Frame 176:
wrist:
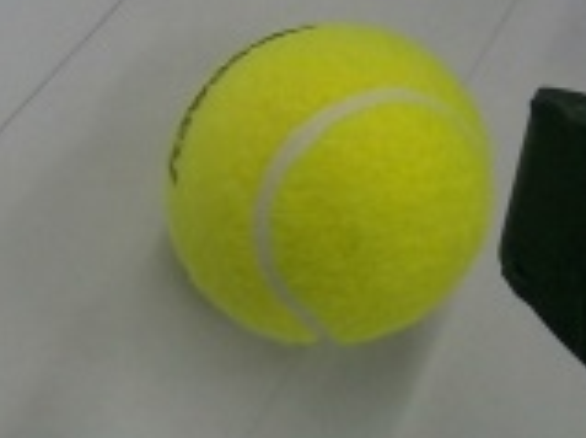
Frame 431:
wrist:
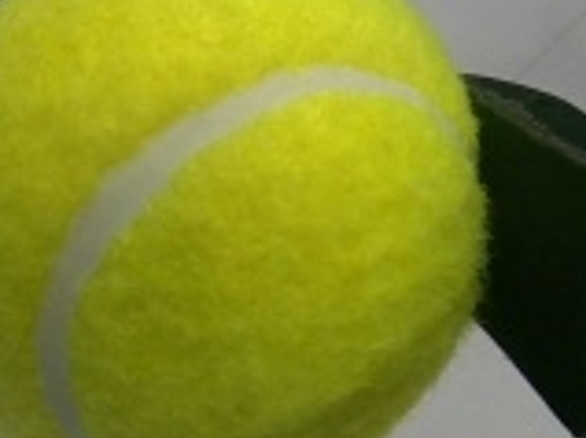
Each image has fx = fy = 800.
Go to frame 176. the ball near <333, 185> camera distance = 6 inches
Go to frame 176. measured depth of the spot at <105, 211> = 8 inches
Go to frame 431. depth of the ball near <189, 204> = 3 inches
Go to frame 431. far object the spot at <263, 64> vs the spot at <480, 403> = the spot at <480, 403>
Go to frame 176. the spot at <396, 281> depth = 6 inches
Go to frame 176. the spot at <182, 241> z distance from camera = 6 inches
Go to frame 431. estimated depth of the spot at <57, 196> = 3 inches
